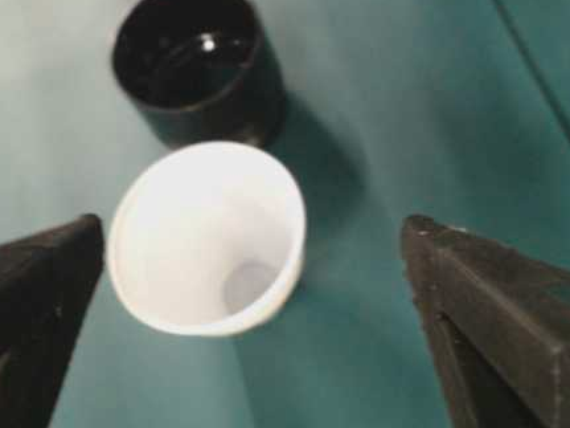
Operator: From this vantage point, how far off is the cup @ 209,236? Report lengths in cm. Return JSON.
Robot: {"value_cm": 38.2}
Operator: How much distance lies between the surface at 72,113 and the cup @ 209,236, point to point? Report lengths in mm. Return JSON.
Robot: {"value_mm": 124}
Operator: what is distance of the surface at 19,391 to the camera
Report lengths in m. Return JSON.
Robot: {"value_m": 0.099}
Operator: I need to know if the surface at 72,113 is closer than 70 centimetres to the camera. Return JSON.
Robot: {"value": true}
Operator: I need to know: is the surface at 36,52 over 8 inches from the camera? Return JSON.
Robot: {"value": true}
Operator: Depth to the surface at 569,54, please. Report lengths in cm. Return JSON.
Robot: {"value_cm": 39.6}
